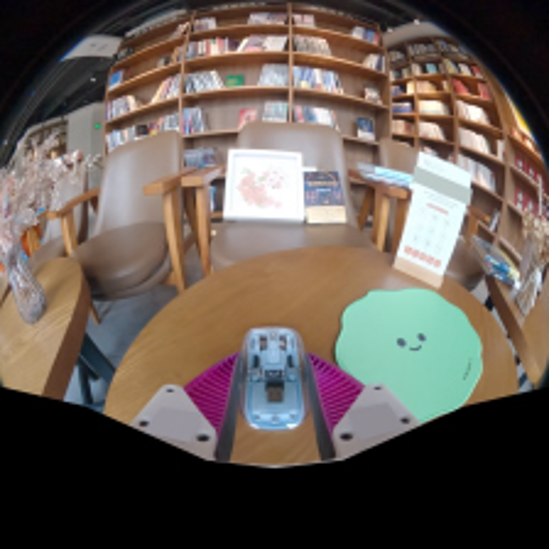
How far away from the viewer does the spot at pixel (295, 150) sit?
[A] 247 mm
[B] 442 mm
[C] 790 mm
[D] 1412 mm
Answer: C
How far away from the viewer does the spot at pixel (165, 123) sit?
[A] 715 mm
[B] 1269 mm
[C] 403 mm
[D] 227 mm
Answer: B
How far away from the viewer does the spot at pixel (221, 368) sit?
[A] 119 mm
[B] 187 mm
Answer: A
